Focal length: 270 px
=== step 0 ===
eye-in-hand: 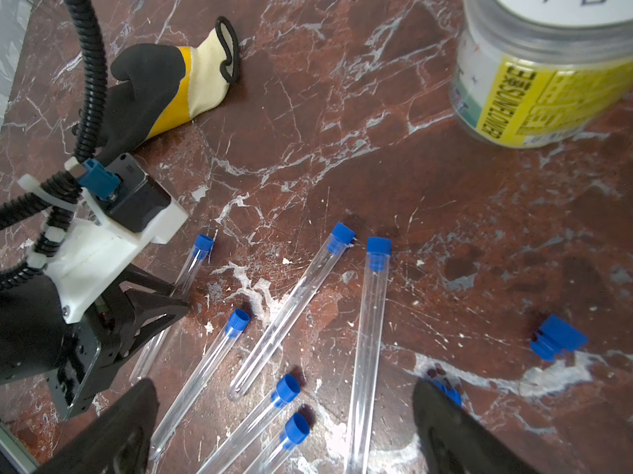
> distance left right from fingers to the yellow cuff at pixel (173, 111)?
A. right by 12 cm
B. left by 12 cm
B
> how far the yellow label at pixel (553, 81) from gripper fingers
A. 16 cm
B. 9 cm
A
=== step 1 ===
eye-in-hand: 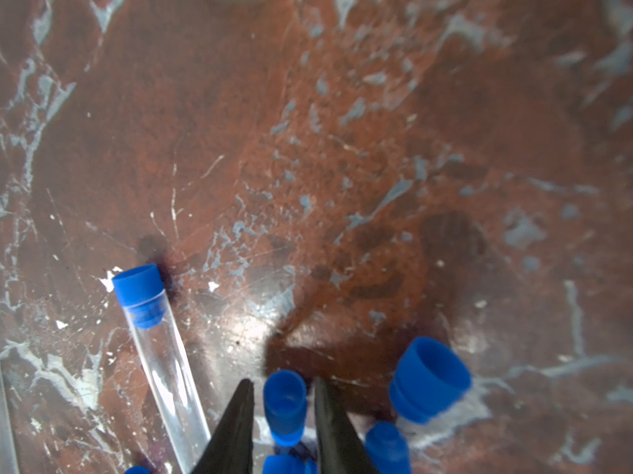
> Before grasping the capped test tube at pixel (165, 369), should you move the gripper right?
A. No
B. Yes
A
